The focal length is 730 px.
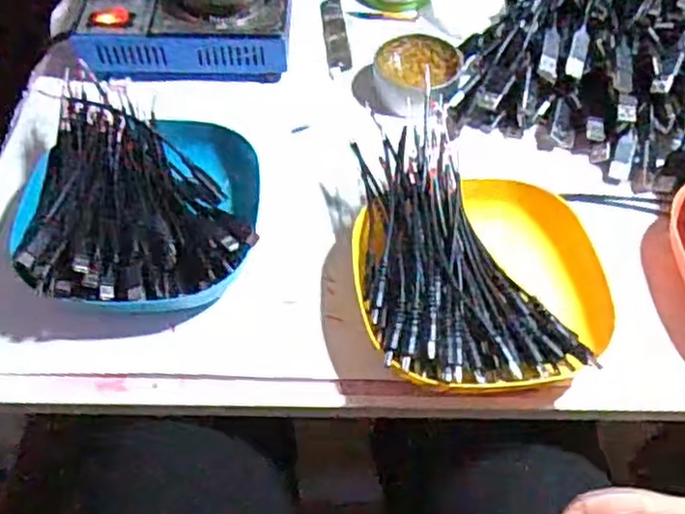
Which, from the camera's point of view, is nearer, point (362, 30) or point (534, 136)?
point (534, 136)

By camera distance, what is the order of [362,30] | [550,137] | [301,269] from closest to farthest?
[301,269] → [550,137] → [362,30]

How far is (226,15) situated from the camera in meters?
0.522

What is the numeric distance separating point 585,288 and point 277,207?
195 mm

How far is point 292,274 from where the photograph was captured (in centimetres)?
43.6

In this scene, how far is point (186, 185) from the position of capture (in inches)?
17.95

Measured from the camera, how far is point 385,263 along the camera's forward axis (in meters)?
0.397

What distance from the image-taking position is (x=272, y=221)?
459 millimetres

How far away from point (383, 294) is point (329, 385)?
0.058 m

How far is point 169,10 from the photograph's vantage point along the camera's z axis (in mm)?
524

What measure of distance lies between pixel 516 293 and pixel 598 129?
151mm

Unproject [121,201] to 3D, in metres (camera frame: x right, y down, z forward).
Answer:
(-0.129, -0.032, 0.429)

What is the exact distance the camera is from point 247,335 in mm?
412

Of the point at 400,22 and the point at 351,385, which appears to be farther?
the point at 400,22

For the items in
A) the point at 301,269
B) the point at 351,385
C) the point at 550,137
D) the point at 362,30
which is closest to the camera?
the point at 351,385

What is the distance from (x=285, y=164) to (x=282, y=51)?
0.317ft

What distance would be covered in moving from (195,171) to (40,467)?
341 mm

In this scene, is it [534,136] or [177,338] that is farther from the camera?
[534,136]

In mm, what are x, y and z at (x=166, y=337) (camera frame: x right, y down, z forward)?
(-99, 46, 414)

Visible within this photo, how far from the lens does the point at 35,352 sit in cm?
41.1

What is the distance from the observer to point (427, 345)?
36.2 centimetres

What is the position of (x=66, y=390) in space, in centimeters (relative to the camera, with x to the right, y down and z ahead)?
(-15.0, 7.3, 40.1)
